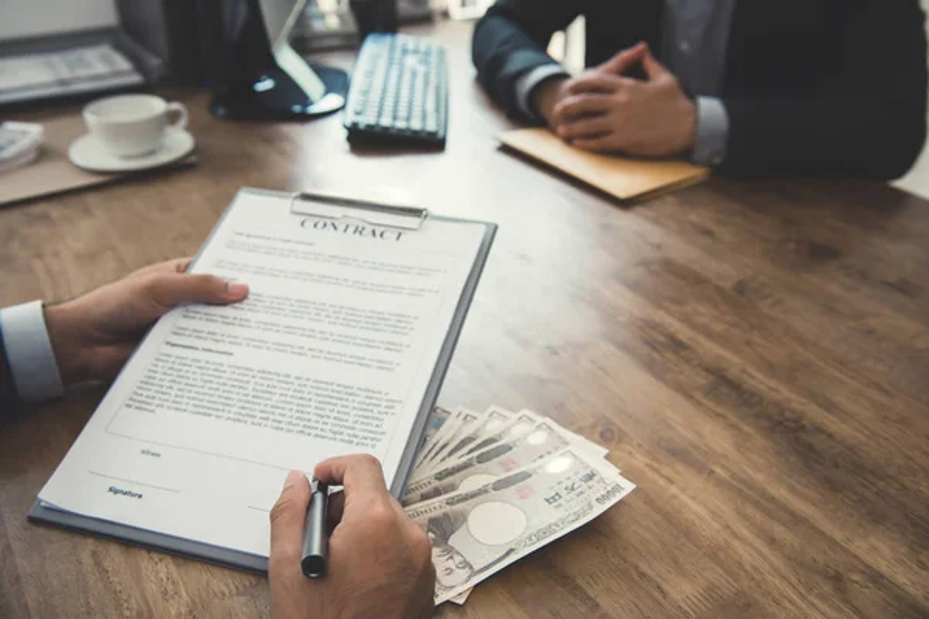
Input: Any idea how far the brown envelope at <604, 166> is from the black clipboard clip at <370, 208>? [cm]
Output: Straight line: 38.0 cm.
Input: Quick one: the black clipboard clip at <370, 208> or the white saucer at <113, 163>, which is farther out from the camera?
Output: The white saucer is more distant.
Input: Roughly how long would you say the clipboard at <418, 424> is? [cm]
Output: 33.0 cm end to end.
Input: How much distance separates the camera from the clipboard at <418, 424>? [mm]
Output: It's about 772 mm away.
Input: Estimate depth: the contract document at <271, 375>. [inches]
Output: Maybe 31.9 in.
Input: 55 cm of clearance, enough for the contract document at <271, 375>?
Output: yep
